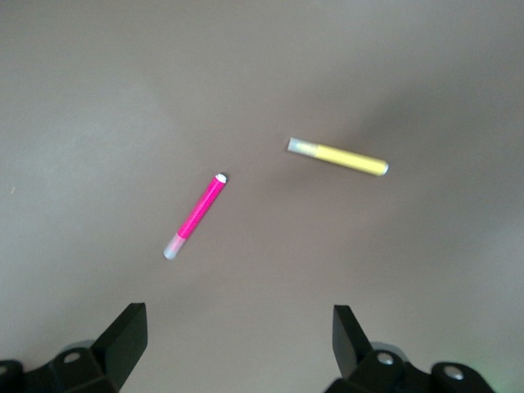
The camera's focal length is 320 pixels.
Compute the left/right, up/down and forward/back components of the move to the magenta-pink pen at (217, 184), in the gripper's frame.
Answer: Left 4.5 cm / up 4.9 cm / forward 24.2 cm.
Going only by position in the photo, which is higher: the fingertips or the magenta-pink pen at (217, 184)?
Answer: The magenta-pink pen at (217, 184).
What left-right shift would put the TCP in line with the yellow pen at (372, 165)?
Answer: Right 15.3 cm.
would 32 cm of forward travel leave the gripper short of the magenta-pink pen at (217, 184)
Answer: No.
